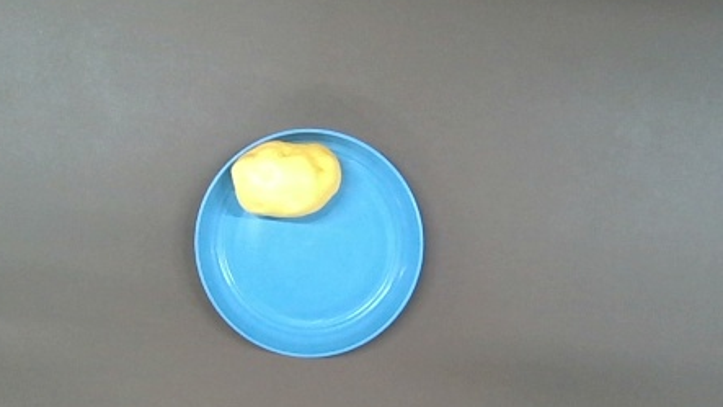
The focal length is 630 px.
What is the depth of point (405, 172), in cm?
56.3
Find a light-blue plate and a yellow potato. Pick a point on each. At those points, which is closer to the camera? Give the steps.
Light-blue plate: at (309, 286), depth ≈ 56.7 cm
Yellow potato: at (283, 177), depth ≈ 51.0 cm
Comparison: 51.0 < 56.7
Closer: yellow potato
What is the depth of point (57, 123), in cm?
56.8
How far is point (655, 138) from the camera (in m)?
0.555
